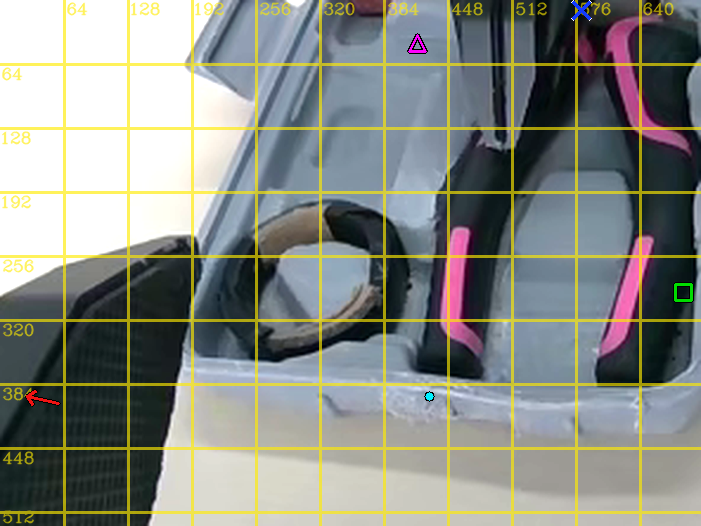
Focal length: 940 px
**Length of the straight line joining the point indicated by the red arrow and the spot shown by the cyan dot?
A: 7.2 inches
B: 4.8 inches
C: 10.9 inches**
B

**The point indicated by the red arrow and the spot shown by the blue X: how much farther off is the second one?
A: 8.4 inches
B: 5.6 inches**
B

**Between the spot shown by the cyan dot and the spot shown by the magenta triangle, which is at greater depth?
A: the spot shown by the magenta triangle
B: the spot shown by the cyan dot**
A

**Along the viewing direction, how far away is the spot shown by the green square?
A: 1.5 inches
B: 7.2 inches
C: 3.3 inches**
B

